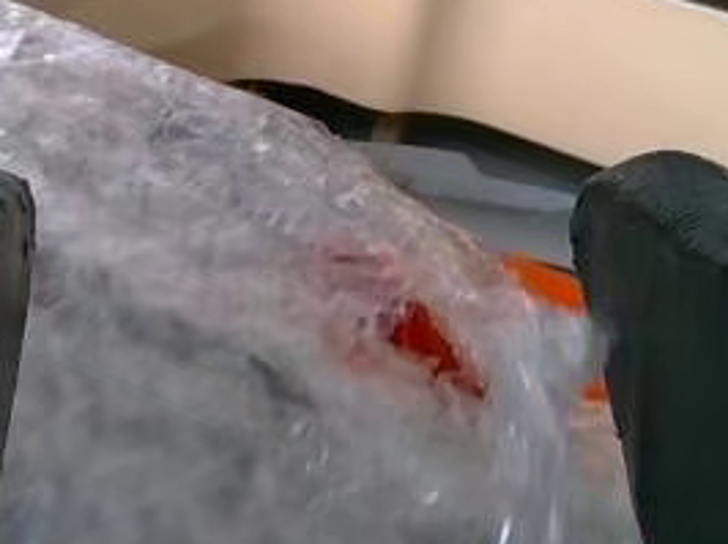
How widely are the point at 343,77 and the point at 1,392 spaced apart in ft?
1.121

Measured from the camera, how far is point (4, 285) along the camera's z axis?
0.285 ft

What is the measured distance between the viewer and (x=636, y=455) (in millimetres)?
91

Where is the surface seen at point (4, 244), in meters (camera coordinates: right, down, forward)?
(-0.029, -0.002, 0.087)

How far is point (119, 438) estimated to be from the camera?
0.355 ft

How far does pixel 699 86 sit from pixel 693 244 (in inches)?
12.85

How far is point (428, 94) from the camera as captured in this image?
1.377 ft

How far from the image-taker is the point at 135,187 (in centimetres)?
14.5

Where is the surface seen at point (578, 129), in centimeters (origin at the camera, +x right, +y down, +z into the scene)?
(7.7, -5.3, 41.4)

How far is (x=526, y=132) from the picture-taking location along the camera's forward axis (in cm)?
42.2

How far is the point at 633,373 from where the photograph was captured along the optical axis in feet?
0.307

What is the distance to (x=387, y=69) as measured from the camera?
0.416 metres

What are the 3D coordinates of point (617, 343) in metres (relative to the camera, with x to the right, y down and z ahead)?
(0.021, 0.006, 0.098)

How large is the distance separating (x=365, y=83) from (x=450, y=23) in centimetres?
3.9

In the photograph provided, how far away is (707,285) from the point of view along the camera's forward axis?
81 millimetres
